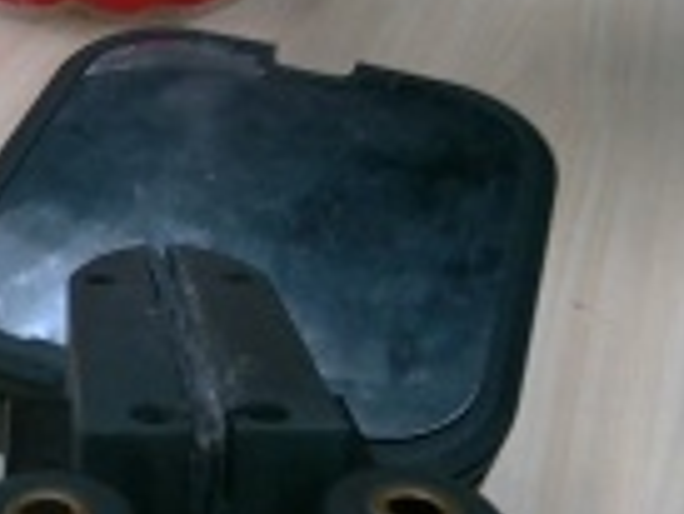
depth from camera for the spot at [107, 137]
5.5 inches
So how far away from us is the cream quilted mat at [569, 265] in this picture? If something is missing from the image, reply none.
none
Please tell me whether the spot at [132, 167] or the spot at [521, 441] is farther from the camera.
The spot at [521, 441]
